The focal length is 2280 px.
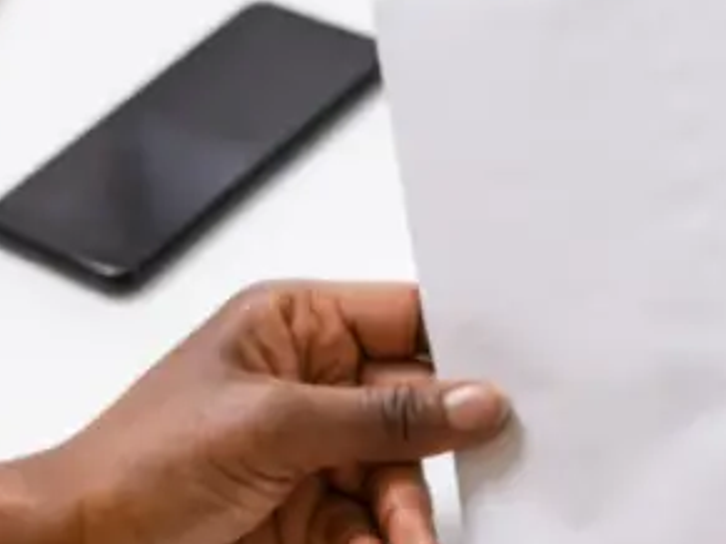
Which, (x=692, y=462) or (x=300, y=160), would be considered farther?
(x=300, y=160)

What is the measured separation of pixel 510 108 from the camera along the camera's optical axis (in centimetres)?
72

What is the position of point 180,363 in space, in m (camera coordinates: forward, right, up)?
(0.75, -0.06, -0.03)

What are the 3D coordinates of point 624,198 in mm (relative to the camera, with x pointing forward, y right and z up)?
(702, 81, 23)

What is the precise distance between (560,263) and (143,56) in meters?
0.32

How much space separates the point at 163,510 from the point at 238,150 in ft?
0.76

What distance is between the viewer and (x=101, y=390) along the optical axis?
0.82m

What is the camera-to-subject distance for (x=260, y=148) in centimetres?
91

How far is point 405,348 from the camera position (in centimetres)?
77

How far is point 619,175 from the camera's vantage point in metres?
0.70

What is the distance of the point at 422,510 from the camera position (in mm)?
726

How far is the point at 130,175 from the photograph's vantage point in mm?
904

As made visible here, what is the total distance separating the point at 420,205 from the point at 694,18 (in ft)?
0.35

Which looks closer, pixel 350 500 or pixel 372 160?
pixel 350 500

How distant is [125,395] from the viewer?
0.76 m

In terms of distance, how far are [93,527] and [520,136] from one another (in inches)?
7.0

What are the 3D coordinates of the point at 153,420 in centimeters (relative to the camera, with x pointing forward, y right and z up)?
(73, -7, -5)

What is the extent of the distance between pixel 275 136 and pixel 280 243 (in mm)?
59

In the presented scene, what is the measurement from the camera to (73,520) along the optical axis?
72 centimetres

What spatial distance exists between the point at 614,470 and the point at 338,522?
97 mm
